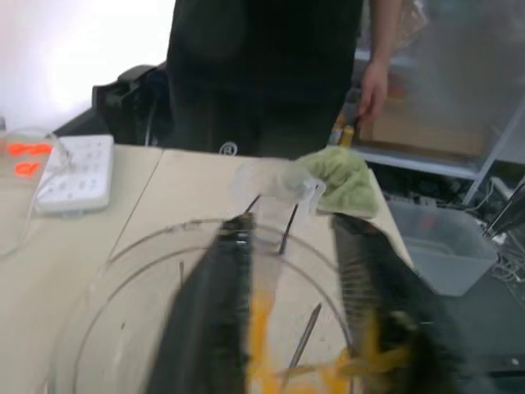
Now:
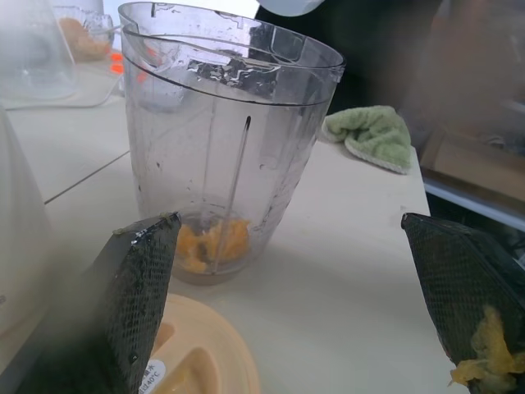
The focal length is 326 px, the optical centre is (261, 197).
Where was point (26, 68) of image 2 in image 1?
out of view
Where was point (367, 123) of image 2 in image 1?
[325, 172]
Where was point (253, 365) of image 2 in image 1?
out of view
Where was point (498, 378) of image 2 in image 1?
on the gripper
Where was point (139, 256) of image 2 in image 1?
on the gripper
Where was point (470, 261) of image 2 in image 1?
on the gripper
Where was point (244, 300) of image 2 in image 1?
out of view
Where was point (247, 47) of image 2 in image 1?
hidden
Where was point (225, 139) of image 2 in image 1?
out of view
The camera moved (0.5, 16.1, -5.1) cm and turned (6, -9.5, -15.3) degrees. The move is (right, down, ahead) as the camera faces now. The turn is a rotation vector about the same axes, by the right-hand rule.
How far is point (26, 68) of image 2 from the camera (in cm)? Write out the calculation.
Match in image 1: out of view, so can't triangulate
Depth ≈ 44.0 cm
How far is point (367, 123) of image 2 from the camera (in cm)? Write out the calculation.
Match in image 1: (325, 172)
Lens distortion: small
Without the rotation = (325, 172) rotated by (-6, 9.5, 15.3) degrees = (383, 232)
Parallax in y = 232 - 123 = 109 px
Pixels from centre = 232 - 197 = 35 px
Depth = (focal length * move down - pixels from centre * move ahead) / parallax = (326 * 16.1 - 35 * (-5.1)) / 109 = (5248.6 - (-178.5)) / 109 = 5427.1 / 109 = 49.8 cm
